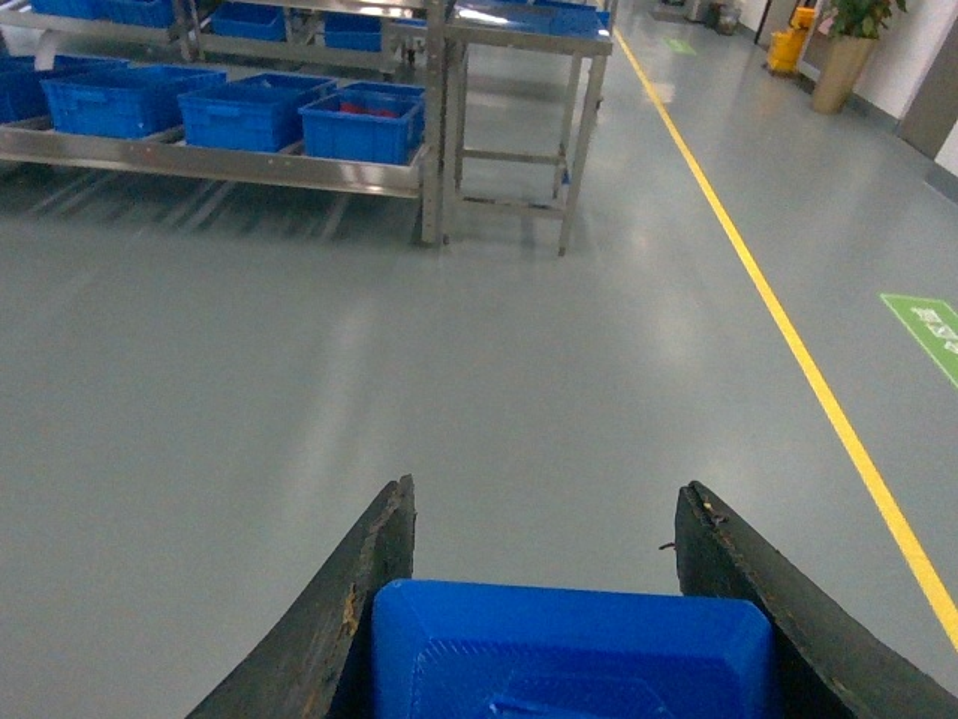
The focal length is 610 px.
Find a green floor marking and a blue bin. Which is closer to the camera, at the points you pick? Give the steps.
Green floor marking: pixel (930, 321), depth ≈ 230.0 cm
Blue bin: pixel (460, 650), depth ≈ 6.4 cm
Compare the depths: 6.4 < 230.0
Closer: blue bin
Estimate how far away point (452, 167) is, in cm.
222.4
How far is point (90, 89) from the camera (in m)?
1.969
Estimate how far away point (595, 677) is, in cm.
6.1
